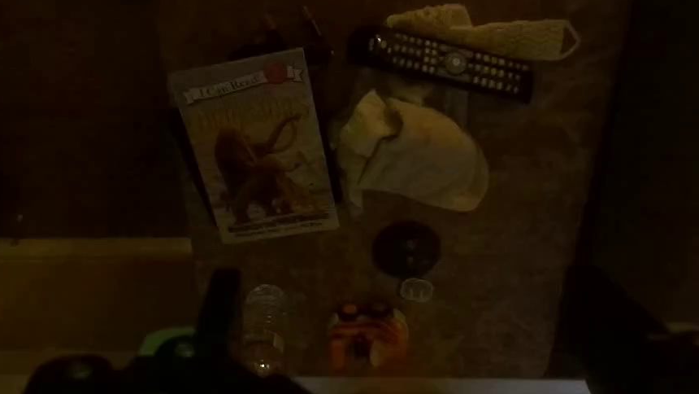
What distance is the spot at pixel <457, 356> from the camera at? Answer: 37.1 inches
Which one is closer to the lens, the table located at <517, 239> or the spot at pixel <349, 19>, in this image? Answer: the spot at pixel <349, 19>
Guess how far the spot at pixel <667, 68> is from the lens. Answer: 26.7 inches
